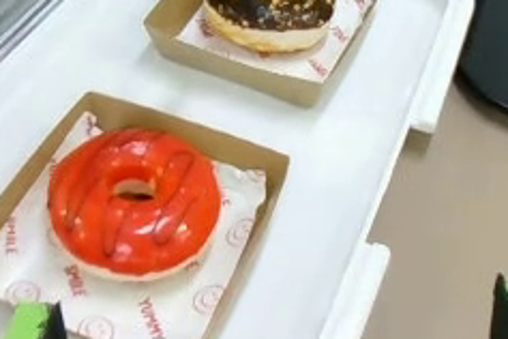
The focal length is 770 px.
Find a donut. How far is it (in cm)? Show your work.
Location: (131, 192)
Endpoints: (48, 204), (219, 204)
Size in the image = 219 − 48 = 171 px
Real size ≈ 9.1 cm
Distance from the camera = focal length × real size / size in the image = 770 × 9.1 / 171 = 41.0 cm
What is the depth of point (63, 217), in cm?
39.1
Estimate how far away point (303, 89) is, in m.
0.49
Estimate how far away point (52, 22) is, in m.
0.55
